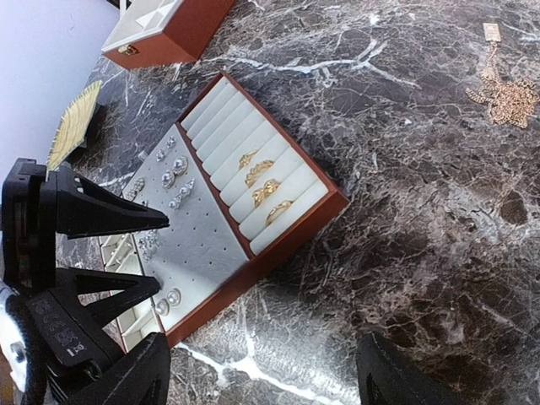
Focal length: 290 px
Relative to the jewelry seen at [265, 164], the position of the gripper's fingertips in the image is lower.
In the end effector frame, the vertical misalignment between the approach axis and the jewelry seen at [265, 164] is 33 mm up.
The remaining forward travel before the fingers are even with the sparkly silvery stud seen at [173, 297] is 74 mm.
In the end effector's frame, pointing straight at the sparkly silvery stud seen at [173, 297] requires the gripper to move down.
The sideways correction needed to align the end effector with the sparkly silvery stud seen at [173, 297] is 60 mm left.
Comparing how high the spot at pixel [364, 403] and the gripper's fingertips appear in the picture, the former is lower.
